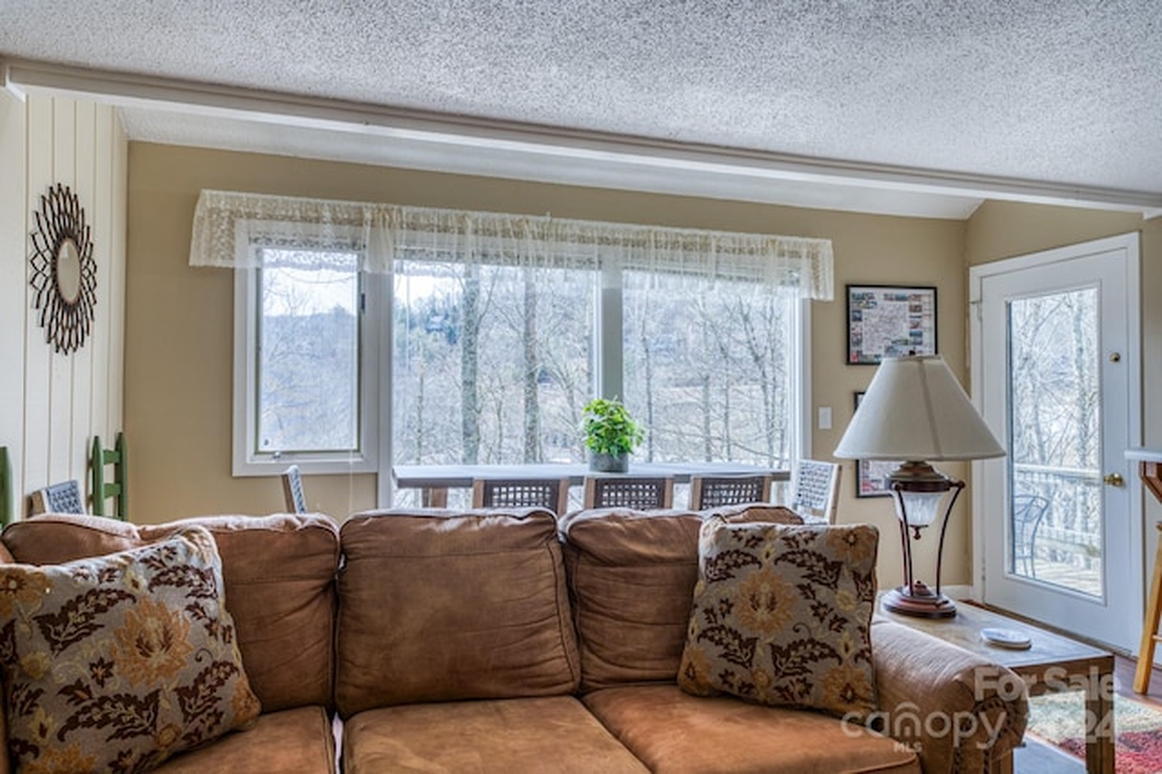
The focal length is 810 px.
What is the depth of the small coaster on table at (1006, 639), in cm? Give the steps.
Opposite edges: (980, 634), (1032, 644)
Real span: about 13.8 cm
Span in the image = sqrt((1032 - 980)^2 + (644 - 634)^2) = 53 px
Distance from the camera = focal length * real span / span in the image = 810 * 13.8 / 53 = 210.9 cm
